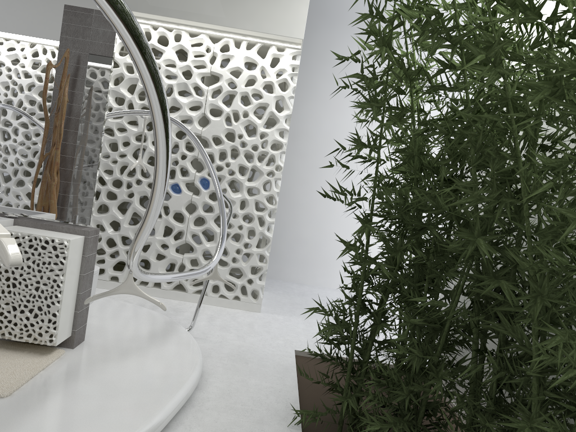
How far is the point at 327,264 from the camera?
8.19 meters

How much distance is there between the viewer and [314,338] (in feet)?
17.1

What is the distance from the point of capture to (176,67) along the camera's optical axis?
5.78 m

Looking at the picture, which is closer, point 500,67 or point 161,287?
point 500,67

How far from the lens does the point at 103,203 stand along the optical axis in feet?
19.2

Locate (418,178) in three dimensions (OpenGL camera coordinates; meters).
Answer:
(0.82, 0.24, -3.13)

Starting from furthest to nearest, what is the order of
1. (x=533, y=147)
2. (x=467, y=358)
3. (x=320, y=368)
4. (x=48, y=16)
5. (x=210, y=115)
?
(x=210, y=115)
(x=320, y=368)
(x=467, y=358)
(x=48, y=16)
(x=533, y=147)

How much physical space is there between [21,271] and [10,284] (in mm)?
115

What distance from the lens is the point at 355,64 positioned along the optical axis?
26.3 ft

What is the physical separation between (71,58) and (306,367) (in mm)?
3138

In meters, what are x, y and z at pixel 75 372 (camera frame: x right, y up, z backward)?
(-1.34, -0.99, -3.15)

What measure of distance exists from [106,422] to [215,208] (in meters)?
3.44

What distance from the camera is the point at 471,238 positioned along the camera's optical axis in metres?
2.18

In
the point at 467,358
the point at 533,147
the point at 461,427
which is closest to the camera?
the point at 533,147

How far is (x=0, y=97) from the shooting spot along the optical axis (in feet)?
11.6

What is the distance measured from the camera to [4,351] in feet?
10.7

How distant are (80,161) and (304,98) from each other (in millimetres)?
5030

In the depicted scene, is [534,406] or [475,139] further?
[475,139]

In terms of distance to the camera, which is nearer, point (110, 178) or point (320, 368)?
point (320, 368)

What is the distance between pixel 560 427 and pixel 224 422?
7.10ft

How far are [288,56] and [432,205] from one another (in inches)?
141

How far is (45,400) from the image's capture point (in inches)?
108

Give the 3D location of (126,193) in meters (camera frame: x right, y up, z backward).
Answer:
(-1.89, 0.26, -5.84)
